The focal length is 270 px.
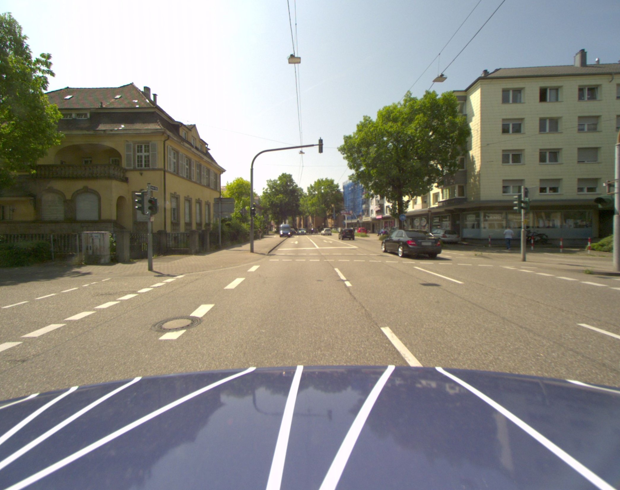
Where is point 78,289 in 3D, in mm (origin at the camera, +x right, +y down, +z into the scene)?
(-7118, 1346, 8106)

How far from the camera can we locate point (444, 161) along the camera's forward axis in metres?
23.1

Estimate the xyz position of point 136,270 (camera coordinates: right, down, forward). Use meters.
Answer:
(-7.39, 1.06, 11.23)

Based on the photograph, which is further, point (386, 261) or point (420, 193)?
point (420, 193)

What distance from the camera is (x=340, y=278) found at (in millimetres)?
9895

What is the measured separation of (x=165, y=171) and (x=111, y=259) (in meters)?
9.64

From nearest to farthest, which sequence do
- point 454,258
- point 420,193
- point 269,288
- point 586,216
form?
point 269,288
point 454,258
point 420,193
point 586,216

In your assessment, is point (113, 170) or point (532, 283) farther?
point (113, 170)

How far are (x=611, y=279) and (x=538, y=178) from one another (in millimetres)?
20204

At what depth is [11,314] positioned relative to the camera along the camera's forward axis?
571 cm

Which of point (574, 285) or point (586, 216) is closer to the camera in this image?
point (574, 285)

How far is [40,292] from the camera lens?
25.1 feet

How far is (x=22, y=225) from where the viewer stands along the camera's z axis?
58.9 ft

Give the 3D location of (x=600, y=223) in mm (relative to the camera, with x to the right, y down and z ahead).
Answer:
(28194, -2125, 27285)

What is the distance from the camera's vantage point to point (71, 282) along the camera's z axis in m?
8.99

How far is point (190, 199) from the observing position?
24225mm

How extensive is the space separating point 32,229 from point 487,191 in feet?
121

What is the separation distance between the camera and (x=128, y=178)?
761 inches

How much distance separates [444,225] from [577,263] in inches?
665

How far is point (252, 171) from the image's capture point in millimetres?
16923

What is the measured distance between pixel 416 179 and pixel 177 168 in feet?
65.6

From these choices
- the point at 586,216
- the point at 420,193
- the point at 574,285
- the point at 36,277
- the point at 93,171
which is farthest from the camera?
the point at 586,216

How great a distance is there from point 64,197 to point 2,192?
644 centimetres
